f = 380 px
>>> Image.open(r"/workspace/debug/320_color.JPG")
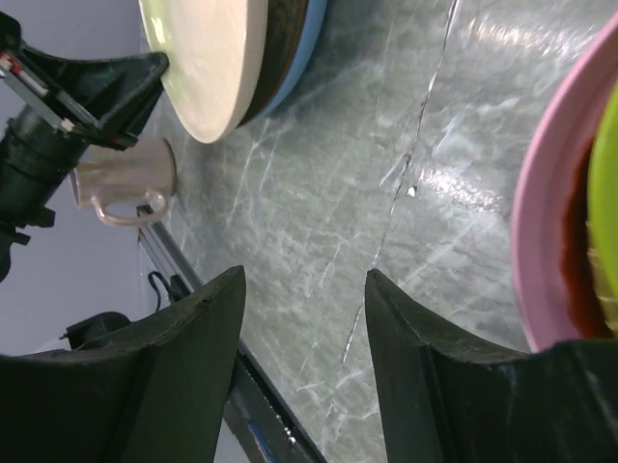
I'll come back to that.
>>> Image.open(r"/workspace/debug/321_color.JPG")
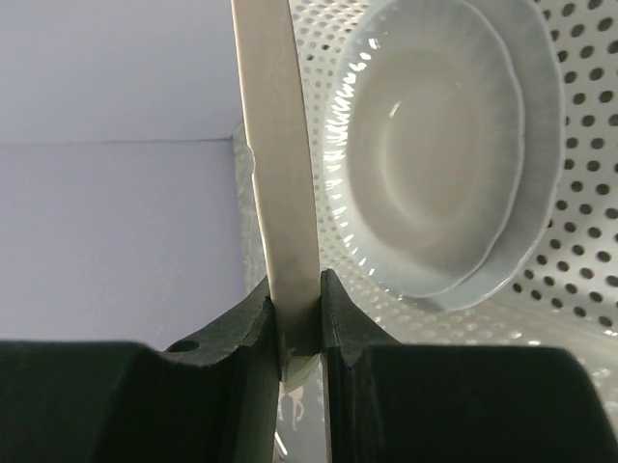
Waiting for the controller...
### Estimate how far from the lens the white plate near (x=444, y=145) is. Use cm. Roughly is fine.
24 cm

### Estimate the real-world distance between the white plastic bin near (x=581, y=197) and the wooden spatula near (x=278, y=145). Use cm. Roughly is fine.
17 cm

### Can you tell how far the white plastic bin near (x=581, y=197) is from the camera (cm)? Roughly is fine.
19 cm

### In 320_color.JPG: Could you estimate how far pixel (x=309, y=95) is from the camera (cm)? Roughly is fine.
26 cm

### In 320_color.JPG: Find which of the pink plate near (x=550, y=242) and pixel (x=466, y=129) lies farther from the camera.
pixel (x=466, y=129)

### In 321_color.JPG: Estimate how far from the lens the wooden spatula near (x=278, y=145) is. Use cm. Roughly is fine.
9 cm

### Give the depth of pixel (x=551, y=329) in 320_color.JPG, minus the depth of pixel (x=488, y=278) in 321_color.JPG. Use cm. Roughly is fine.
-6 cm

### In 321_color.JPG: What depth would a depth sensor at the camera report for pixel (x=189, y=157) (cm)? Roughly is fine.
77 cm

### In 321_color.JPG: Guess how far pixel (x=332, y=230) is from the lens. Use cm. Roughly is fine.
40 cm

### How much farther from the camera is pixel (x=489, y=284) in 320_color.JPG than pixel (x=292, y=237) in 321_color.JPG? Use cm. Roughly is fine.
8 cm

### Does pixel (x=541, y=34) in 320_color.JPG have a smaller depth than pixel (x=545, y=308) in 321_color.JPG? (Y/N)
Y

